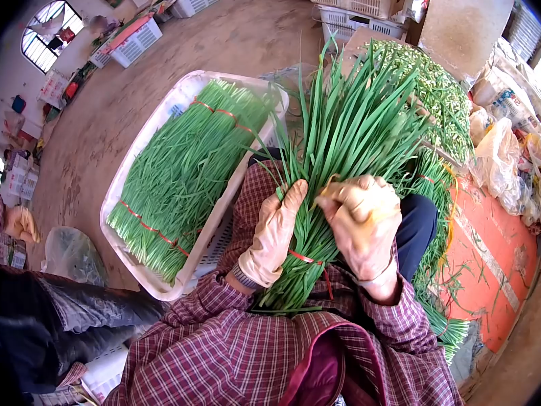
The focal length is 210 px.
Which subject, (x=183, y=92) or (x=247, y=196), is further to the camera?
(x=183, y=92)

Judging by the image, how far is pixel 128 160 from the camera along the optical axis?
2.027 feet

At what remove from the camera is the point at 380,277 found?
0.710ft

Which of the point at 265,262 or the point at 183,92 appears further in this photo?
the point at 183,92

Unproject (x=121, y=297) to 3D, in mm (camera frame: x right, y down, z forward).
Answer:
(-538, 337, 546)

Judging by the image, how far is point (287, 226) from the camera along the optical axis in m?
0.26

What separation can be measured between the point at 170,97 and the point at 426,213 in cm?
88.0

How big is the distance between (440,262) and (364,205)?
745mm

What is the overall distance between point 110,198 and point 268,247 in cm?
67.1

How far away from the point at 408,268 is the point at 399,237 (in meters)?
0.07

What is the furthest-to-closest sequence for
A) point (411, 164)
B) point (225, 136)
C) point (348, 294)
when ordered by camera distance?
1. point (411, 164)
2. point (225, 136)
3. point (348, 294)

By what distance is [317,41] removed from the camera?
3.463 feet

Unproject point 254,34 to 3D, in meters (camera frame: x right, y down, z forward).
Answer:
(-0.137, -1.257, 1.174)

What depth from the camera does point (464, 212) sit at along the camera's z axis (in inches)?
24.44

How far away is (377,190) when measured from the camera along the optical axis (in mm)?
191

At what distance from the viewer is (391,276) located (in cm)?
22.1

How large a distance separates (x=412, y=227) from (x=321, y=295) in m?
0.23

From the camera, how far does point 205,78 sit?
0.63 metres

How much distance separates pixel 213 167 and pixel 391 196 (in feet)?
1.42

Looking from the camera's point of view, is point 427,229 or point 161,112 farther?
point 161,112

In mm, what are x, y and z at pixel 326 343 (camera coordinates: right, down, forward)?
(61, 156, 188)

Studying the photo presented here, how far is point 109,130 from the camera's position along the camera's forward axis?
1.32 meters

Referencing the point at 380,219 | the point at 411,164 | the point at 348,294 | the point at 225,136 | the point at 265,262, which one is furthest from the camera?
the point at 411,164
